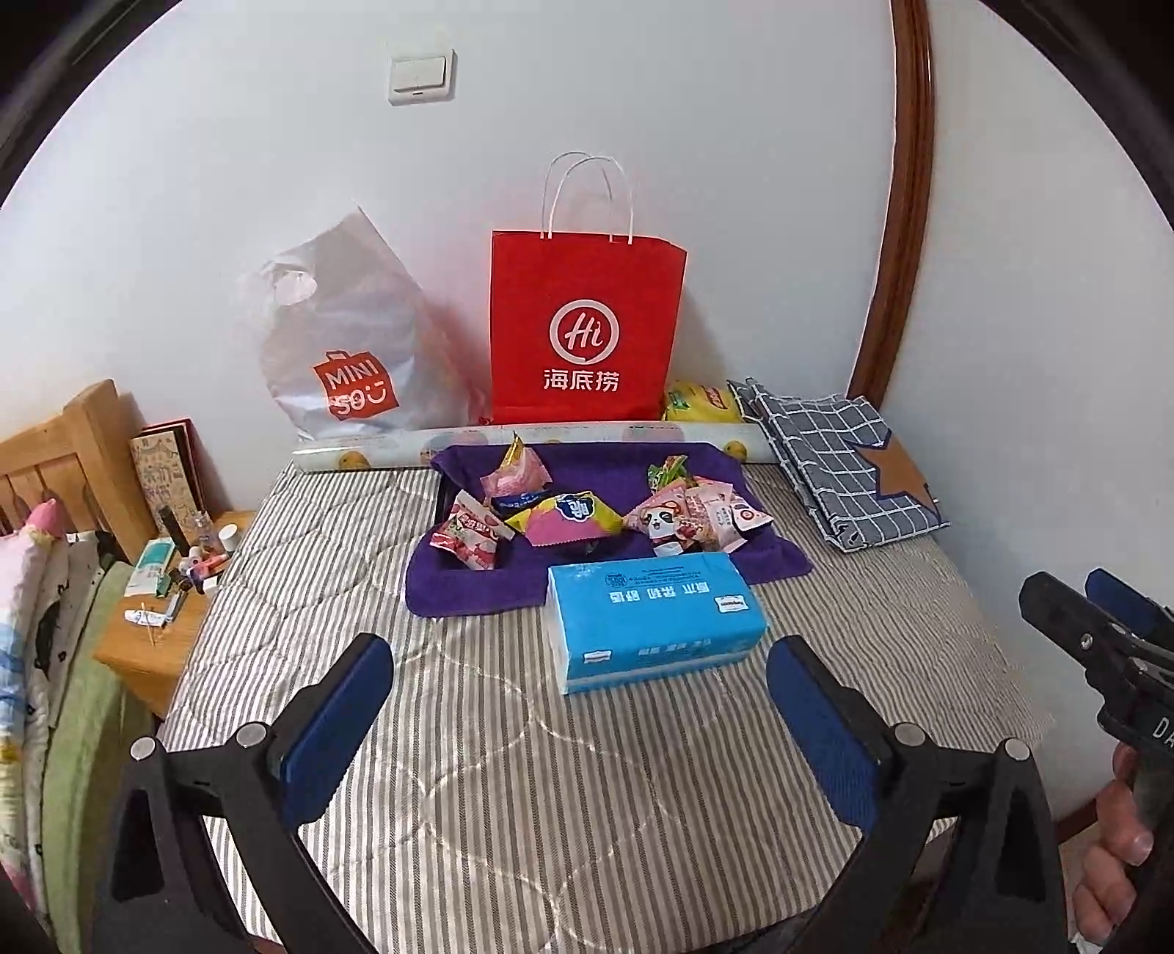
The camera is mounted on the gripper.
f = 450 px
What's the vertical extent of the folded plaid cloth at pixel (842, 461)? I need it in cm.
8.3 centimeters.
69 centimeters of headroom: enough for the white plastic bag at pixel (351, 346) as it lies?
Yep.
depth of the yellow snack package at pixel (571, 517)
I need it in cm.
39.3 centimeters.
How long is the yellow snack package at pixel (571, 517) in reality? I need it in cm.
10.5 centimeters.
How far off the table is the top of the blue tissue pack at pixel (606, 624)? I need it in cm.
6.2 centimeters.
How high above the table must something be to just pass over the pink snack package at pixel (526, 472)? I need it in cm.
6.8 centimeters.
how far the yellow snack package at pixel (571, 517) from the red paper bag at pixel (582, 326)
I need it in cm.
26.2 centimeters.
